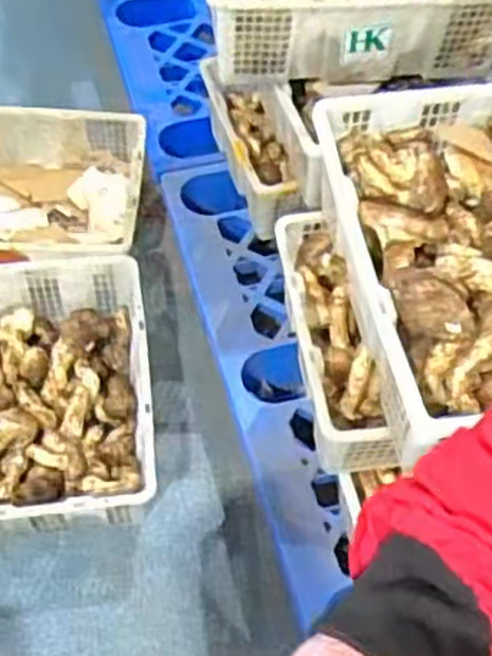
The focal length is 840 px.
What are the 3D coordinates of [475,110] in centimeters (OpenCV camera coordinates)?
(28.9, -27.4, 107.1)

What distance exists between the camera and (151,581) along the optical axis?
4.322 feet

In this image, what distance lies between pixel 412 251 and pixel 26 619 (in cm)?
81.8

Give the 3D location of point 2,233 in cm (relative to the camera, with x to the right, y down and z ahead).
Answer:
(-48.3, -18.6, 165.1)

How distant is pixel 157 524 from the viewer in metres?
1.362

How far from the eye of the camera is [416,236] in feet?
3.149

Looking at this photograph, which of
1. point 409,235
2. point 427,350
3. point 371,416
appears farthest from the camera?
point 371,416

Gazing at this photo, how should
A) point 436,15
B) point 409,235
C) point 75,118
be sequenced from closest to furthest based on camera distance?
point 409,235, point 436,15, point 75,118

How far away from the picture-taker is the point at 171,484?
139.7 centimetres

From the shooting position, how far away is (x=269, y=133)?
153.7 centimetres

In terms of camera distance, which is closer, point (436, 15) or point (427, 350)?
point (427, 350)

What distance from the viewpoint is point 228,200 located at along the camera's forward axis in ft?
5.197

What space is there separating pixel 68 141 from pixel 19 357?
1.581 feet

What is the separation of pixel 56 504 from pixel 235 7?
74.8cm

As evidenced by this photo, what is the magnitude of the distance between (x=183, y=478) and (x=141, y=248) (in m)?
0.503

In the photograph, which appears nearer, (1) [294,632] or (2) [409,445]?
(2) [409,445]

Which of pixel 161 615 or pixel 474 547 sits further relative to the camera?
pixel 161 615

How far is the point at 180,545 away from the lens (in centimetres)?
134.2

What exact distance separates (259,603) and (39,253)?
709mm

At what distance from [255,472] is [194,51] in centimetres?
96.6

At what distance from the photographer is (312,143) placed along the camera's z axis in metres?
1.237

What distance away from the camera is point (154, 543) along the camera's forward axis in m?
1.345

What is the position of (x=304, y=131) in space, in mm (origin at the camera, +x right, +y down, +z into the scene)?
(85, -287, 1235)
